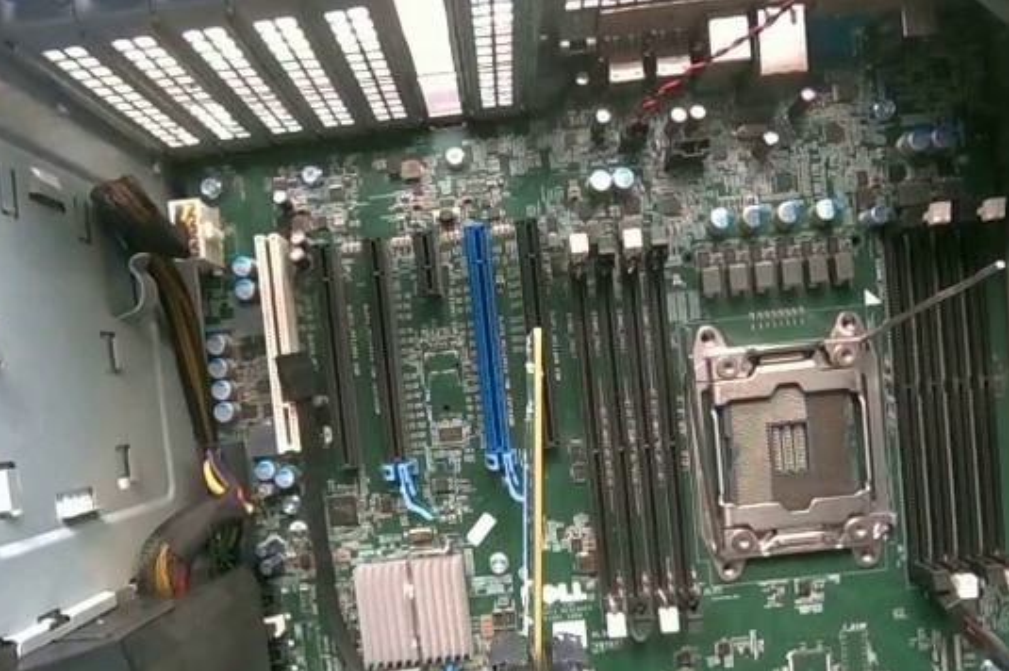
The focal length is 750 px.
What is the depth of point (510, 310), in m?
0.299
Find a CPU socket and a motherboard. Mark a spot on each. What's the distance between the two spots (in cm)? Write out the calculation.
CPU socket: at (787, 413), depth ≈ 29.5 cm
Motherboard: at (759, 460), depth ≈ 29.6 cm
Difference across the image ≈ 2.2 cm
Depth difference = 29.6 − 29.5 = 0.1 cm
Distance = √(difference across the image² + depth difference²) = √(2.2² + 0.1²) = 2.2 cm
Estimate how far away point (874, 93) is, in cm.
29.1
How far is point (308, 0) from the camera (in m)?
0.197
